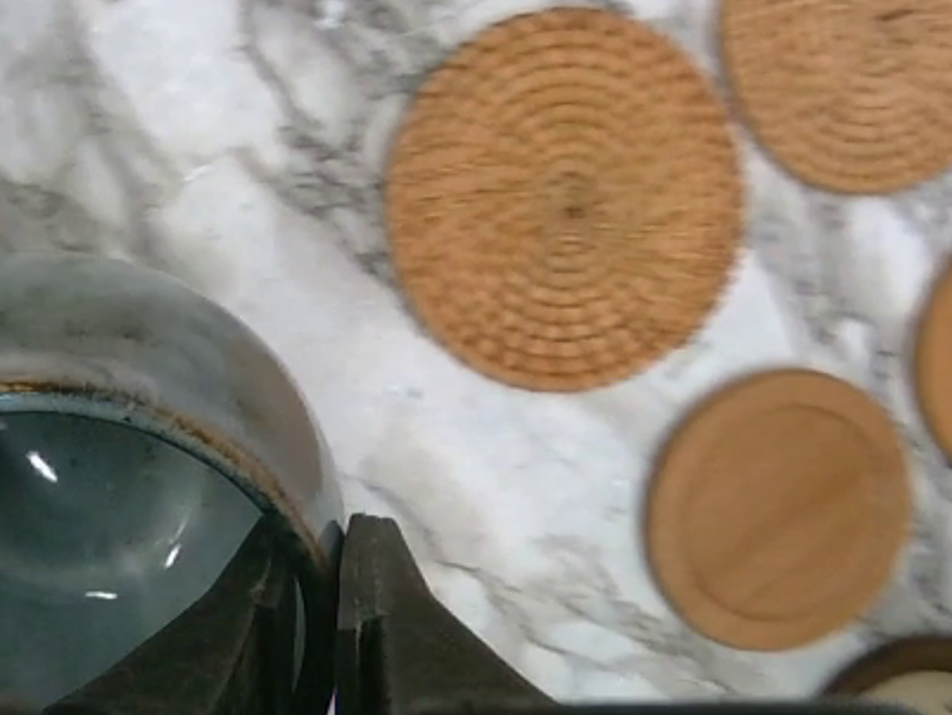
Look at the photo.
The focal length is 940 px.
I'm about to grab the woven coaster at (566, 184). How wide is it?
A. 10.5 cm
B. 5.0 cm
A
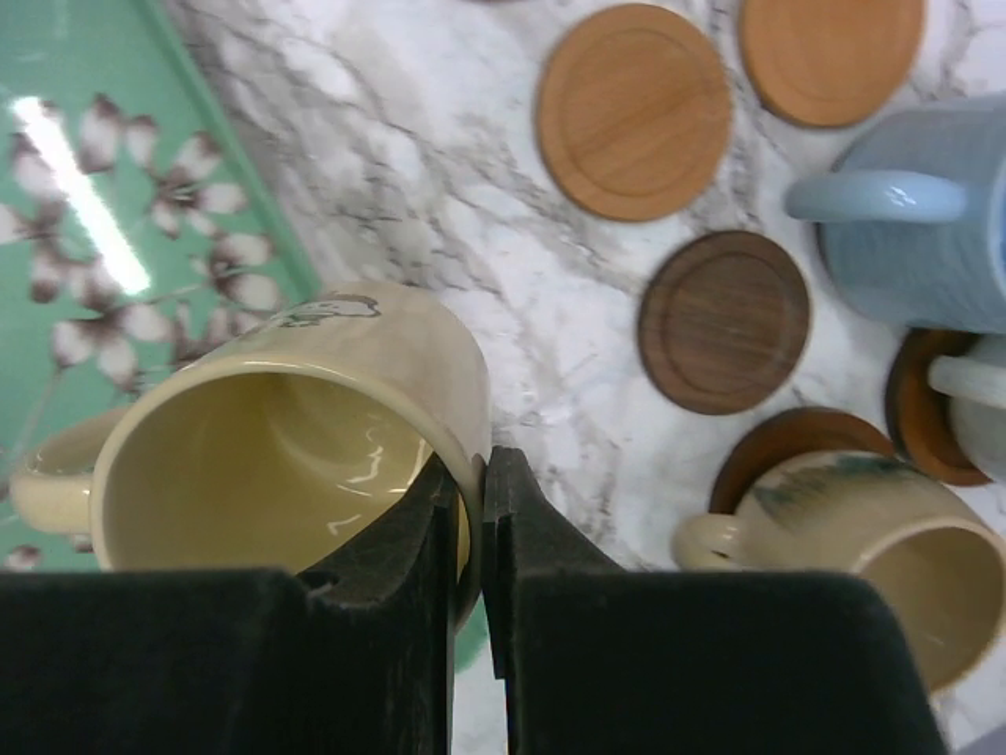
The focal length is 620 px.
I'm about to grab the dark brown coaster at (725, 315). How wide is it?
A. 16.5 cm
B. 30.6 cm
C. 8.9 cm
C
